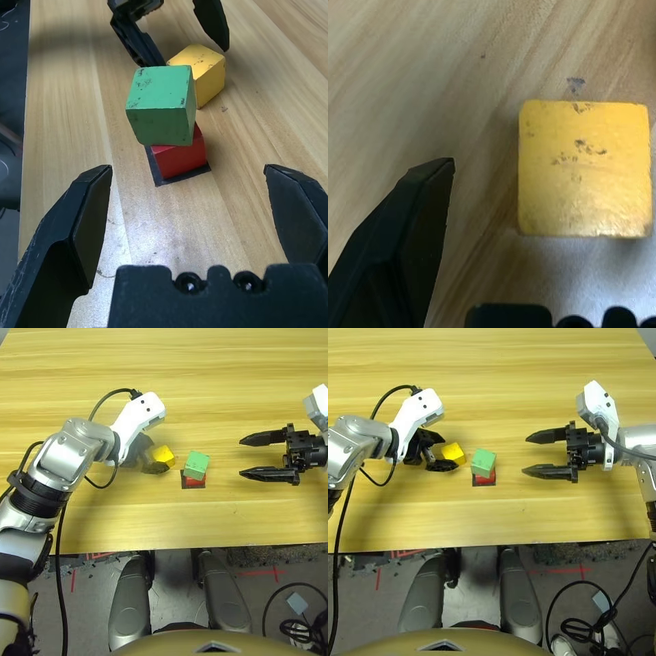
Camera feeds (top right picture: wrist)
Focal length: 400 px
object width the yellow block at [586, 168] ... 38 millimeters
sensor-to-yellow block at [586, 168] distance ... 112 millimeters
